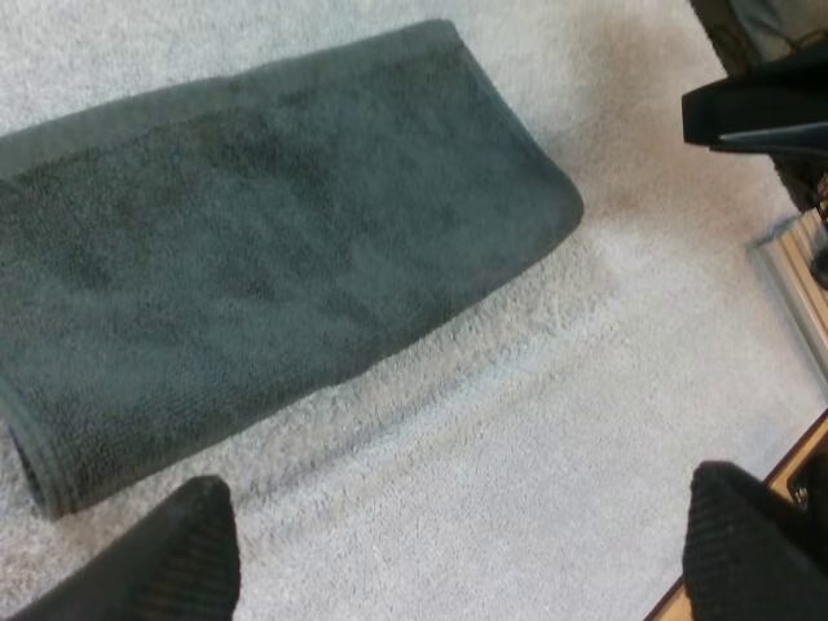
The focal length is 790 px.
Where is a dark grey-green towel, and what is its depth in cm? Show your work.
Location: (223, 245)
Edge pixels: (180, 87), (325, 384)
Size in pixels = sqrt((325 - 180)^2 + (384 - 87)^2) = 331 px
Actual size: about 14.0 cm
Depth = focal length * actual size / size in pixels = 790 * 14.0 / 331 = 33.4 cm
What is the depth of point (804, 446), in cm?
51.2
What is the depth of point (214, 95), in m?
0.344
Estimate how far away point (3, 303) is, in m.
0.278
